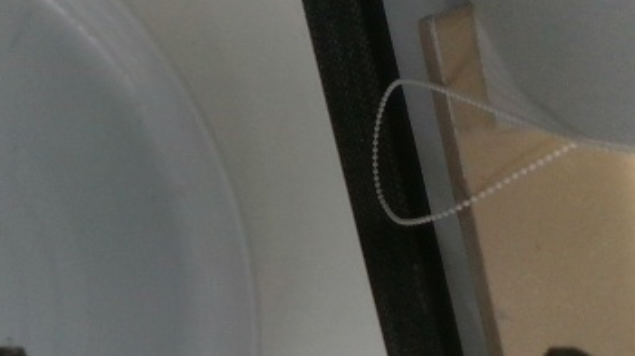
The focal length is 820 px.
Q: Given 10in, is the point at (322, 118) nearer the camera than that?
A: Yep.
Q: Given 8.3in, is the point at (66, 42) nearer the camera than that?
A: Yep.
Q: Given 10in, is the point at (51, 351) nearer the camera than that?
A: Yep.
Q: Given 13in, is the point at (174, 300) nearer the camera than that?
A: Yep.
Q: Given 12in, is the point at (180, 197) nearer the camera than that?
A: Yep.
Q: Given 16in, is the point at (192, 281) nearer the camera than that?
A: Yep.
